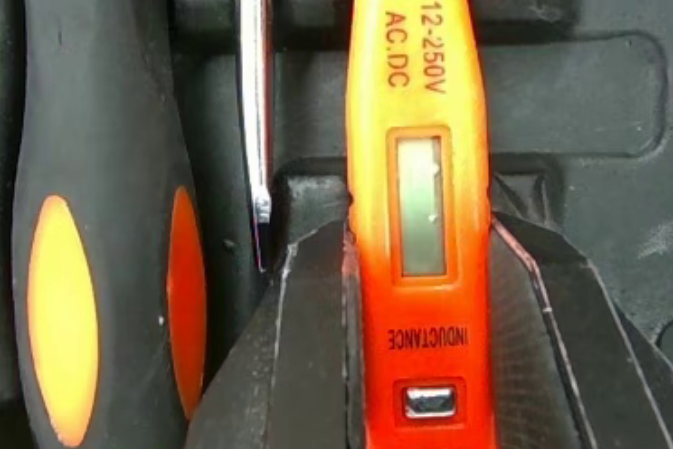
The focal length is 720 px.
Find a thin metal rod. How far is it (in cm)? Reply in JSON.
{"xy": [254, 22], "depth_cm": 9.8}
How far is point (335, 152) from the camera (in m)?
0.109
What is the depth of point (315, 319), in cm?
7.0
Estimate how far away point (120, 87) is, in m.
0.093
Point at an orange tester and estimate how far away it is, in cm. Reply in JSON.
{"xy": [409, 22], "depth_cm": 8.9}
